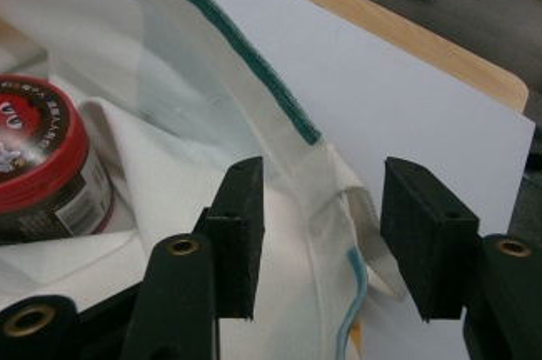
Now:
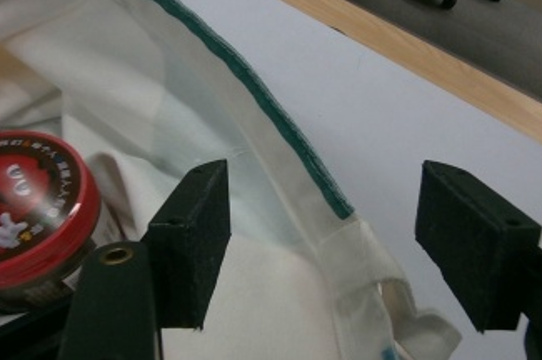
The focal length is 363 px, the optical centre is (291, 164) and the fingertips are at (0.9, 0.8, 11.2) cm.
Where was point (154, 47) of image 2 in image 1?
[132, 2]
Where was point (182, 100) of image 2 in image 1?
[164, 55]
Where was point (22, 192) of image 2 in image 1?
[14, 125]
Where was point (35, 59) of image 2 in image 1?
[18, 18]
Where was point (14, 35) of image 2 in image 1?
out of view
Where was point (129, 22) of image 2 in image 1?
out of view
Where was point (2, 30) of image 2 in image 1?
out of view
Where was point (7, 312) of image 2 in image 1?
out of view
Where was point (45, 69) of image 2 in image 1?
[29, 27]
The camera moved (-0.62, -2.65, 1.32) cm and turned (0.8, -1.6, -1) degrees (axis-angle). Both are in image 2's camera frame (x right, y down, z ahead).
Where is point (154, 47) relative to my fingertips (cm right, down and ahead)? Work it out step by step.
Match in image 1: (132, 2)
Lens distortion: small
Without the rotation = (132, 2) rotated by (-0.8, 1.6, 1) degrees = (148, 7)
Shift in y = 7 - 47 = -40 px
Pixels from centre = 7 - 164 = -157 px
Depth = (focal length · move down - pixels from centre · move ahead) / shift = (363 · (-2.65) - (-157) · 1.32) / (-40) = (-961.95 - (-207.24)) / (-40) = -754.71 / (-40) = 18.9 cm
Right of the camera = (x - centre x) · depth / focal length = (154 - 291) · 18.9 / 363 = -7.1 cm
Down from the camera = (y - centre y) · depth / focal length = (47 - 164) · 18.9 / 363 = -6.1 cm
Offset = (right, down, depth) - fingertips = (-7.1, -6.1, 18.9) - (0.9, 0.8, 11.2) = (-8.0, -6.9, 7.7) cm
Between the fingers? no
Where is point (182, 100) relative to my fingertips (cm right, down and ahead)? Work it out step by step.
Match in image 1: (164, 55)
Lens distortion: small
Without the rotation = (164, 55) rotated by (-0.8, 1.6, 1) degrees = (178, 59)
Shift in y = 59 - 100 = -41 px
Pixels from centre = 59 - 164 = -105 px
Depth = (focal length · move down - pixels from centre · move ahead) / shift = (363 · (-2.65) - (-105) · 1.32) / (-41) = (-961.95 - (-138.6)) / (-41) = -823.35 / (-41) = 20.1 cm
Right of the camera = (x - centre x) · depth / focal length = (182 - 291) · 20.1 / 363 = -6.0 cm
Down from the camera = (y - centre y) · depth / focal length = (100 - 164) · 20.1 / 363 = -3.5 cm
Offset = (right, down, depth) - fingertips = (-6.0, -3.5, 20.1) - (0.9, 0.8, 11.2) = (-6.9, -4.3, 8.9) cm
Between the fingers? no
